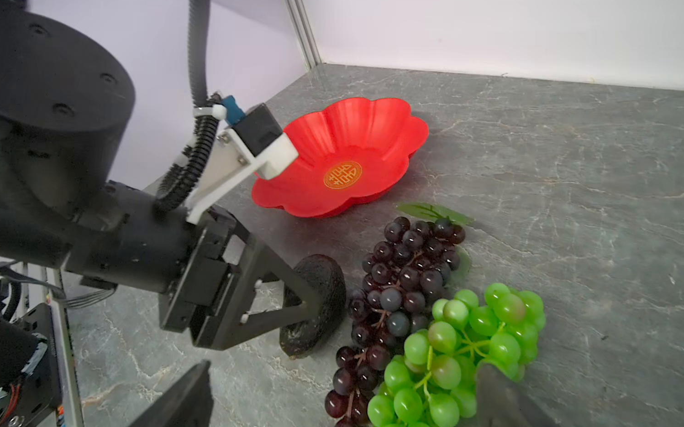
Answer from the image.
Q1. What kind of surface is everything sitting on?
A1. grey marble-patterned surface

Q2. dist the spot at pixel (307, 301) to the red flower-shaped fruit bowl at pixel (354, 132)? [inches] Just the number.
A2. 13.0

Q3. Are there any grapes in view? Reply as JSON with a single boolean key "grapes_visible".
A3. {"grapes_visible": true}

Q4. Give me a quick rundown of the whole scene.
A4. A black robot arm reaches in from the left with its gripper at a dark, avocado-like object. Next to it are a bunch of dark purple grapes and a bunch of green grapes, with an empty red petal-edged dish behind. It's all on a grey veined surface with pale walls at the back.

